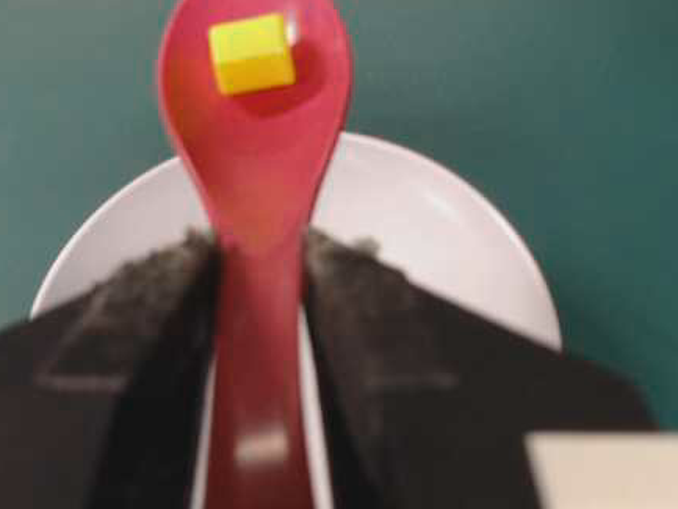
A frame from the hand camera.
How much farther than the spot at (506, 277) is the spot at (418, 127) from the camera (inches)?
4.1 in

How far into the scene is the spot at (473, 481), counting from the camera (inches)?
3.1 in

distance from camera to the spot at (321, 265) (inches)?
5.5 in

